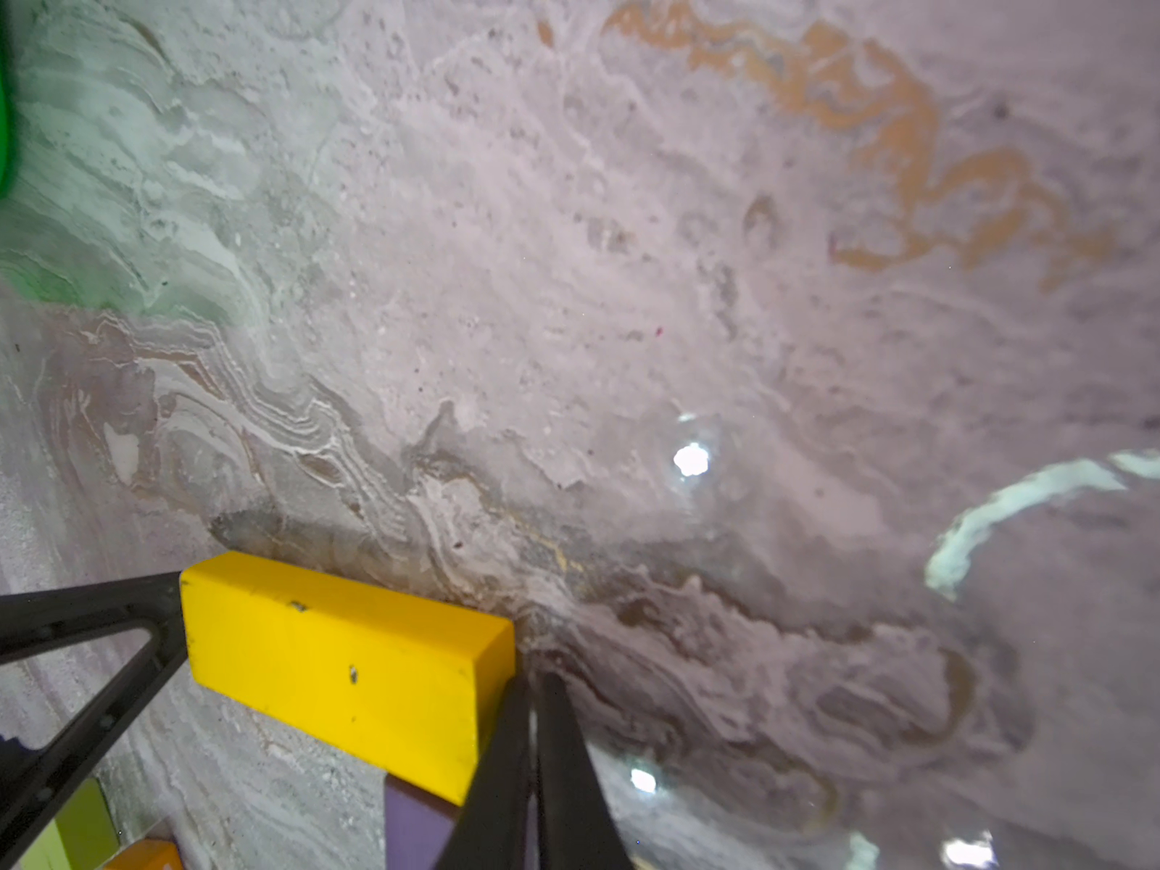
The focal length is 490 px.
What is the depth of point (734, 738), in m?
0.082
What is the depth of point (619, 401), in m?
0.084
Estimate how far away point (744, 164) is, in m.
0.071
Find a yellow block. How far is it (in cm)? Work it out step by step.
Location: (380, 668)
Endpoints: (306, 732), (362, 584)
Size in the image = √((362 − 306)² + (732 − 584)²) = 158 px
True size ≈ 3.3 cm
Depth = focal length × true size / size in the image = 490 × 3.3 / 158 = 10.2 cm
